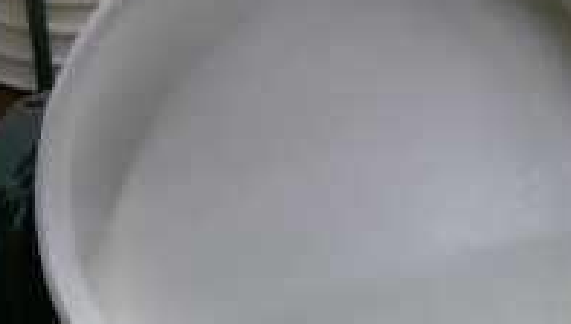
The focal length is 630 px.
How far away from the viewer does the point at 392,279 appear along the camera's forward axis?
0.263 feet

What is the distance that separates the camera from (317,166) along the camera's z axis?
0.080 metres

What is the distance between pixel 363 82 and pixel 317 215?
1.8 centimetres

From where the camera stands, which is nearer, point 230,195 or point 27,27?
point 230,195

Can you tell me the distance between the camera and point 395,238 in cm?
8.0

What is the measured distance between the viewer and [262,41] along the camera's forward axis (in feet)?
0.253

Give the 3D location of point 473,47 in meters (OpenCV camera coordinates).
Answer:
(0.023, -0.014, 0.078)

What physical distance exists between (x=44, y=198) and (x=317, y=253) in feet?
0.111

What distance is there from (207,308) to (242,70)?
0.099 feet

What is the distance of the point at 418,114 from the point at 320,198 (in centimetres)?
1.6

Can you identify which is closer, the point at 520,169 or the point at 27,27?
the point at 520,169

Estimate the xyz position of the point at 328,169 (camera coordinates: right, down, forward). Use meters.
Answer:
(0.005, 0.001, 0.080)

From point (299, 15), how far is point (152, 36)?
18 mm

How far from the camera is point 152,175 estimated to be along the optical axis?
79 millimetres

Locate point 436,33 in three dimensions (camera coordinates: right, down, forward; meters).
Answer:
(0.018, -0.016, 0.078)

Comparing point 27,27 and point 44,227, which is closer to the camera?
point 44,227

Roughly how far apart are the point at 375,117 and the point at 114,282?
3.9 cm

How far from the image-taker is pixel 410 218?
8.0 cm

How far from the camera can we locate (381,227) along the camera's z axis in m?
0.080

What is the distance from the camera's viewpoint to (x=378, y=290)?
8.0 cm

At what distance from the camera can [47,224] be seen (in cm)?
7.4
